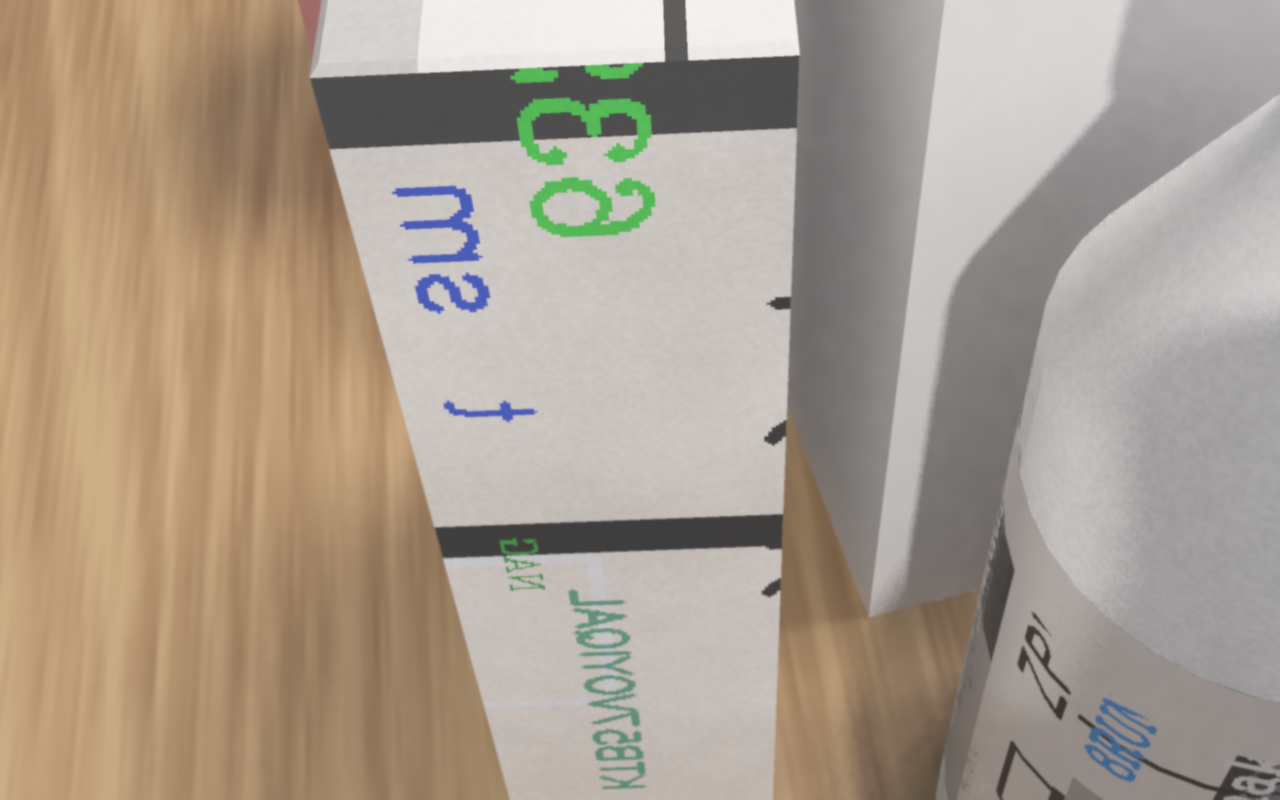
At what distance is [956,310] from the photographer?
0.23 meters

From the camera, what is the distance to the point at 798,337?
0.990ft

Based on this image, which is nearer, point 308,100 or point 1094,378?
point 1094,378

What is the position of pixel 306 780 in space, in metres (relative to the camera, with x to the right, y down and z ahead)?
(-0.057, 0.065, 0.285)

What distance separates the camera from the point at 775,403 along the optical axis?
172 mm

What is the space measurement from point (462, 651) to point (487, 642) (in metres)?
0.09

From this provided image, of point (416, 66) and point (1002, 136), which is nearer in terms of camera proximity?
point (416, 66)

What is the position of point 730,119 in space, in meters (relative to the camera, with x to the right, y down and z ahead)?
(0.008, -0.024, 0.140)

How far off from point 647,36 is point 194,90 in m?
0.28

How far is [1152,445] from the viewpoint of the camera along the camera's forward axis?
0.16m

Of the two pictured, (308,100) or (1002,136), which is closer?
(1002,136)

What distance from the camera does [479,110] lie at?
0.456 feet

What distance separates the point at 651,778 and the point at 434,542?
8.2 cm

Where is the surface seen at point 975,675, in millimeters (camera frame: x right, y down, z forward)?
(46, 38, 228)

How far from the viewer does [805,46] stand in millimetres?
250

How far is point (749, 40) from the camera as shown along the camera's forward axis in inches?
5.30

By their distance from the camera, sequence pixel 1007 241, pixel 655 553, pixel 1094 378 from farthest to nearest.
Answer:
1. pixel 1007 241
2. pixel 655 553
3. pixel 1094 378

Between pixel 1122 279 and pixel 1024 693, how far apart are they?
2.46 inches

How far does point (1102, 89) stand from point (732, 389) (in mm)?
69

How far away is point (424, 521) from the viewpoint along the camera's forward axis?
0.32 m

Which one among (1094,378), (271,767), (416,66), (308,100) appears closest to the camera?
(416,66)

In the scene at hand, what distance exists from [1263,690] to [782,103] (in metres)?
0.08

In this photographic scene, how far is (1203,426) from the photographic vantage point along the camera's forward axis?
158 mm
